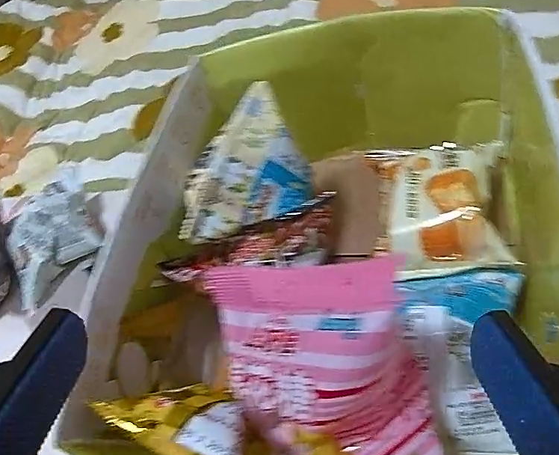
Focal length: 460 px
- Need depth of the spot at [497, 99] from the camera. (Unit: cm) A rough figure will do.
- Seen from the camera, the spot at [497, 99] lies at a depth of 33 cm.
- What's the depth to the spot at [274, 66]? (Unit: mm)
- The camera is separated from the spot at [274, 66] by 351 mm.
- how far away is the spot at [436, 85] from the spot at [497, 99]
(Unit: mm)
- The actual distance between the spot at [497, 99] and the spot at [436, 85] is close to 52 mm.
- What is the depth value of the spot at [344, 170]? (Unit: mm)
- From the viewpoint of this photo, the spot at [344, 170] is 381 mm away.
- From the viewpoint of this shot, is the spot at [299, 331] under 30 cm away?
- yes
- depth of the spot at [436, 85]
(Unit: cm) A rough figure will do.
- The distance between the lens and the spot at [436, 85] is 34 cm.
